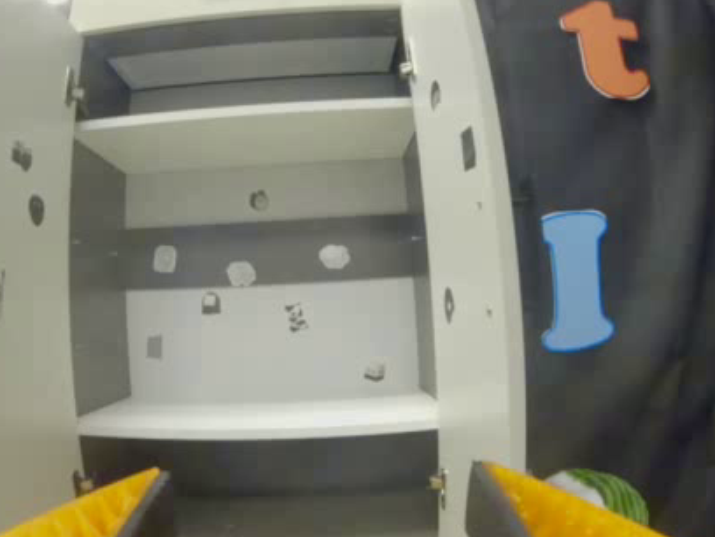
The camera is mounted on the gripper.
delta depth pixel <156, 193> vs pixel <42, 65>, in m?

About 0.413m.

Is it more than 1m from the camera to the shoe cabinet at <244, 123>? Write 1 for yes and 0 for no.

0

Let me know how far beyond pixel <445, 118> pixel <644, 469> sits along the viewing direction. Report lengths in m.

About 0.520m.

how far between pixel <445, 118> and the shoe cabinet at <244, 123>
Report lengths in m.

About 0.317m.

